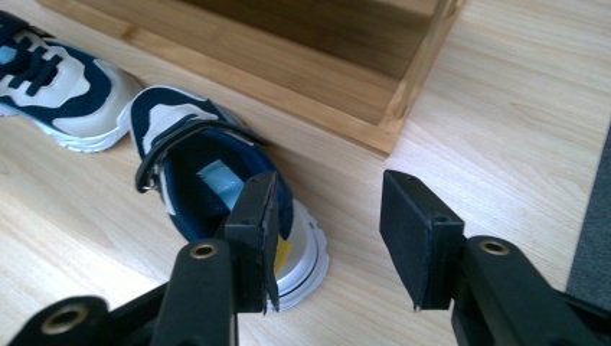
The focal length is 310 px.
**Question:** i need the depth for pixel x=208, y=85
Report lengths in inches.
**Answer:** It's about 12.8 in away.

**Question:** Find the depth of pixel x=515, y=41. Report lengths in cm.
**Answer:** The camera is 31.2 cm from pixel x=515, y=41.

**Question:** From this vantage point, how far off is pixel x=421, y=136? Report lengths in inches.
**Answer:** Approximately 11.2 in.

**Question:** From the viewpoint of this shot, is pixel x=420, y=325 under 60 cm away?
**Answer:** yes

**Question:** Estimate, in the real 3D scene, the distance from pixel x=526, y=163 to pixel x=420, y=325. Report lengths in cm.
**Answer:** Just about 16.4 cm.

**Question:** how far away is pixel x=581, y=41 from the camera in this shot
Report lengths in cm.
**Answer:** About 30.6 cm from the camera.

